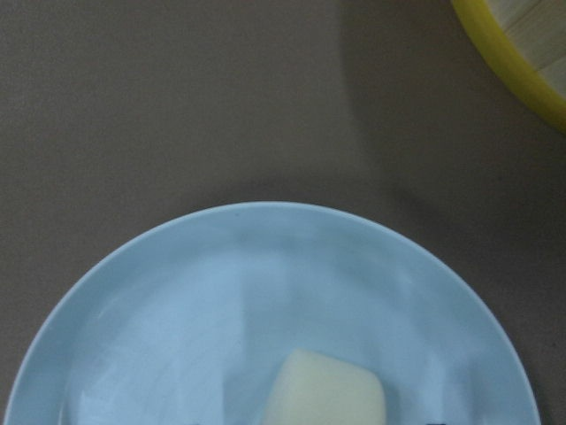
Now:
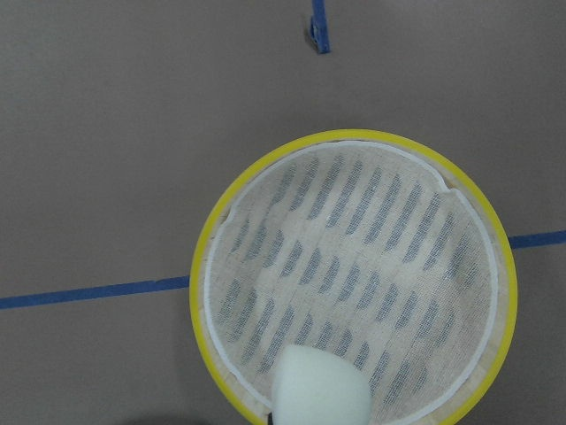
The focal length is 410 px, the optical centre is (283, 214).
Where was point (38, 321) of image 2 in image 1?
out of view
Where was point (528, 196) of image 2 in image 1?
out of view
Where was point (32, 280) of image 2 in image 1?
out of view
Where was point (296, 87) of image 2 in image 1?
out of view
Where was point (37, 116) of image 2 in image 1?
out of view
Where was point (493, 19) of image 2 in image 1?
out of view
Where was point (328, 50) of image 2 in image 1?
out of view
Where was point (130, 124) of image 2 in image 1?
out of view
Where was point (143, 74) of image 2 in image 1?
out of view
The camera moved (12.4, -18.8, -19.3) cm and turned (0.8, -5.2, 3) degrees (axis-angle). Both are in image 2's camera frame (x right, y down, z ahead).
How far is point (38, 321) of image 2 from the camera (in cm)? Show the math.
Match in image 1: out of view, so can't triangulate
Depth ~ 37.1 cm
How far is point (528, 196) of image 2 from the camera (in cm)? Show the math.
Match in image 1: out of view, so can't triangulate
Depth ~ 31.9 cm
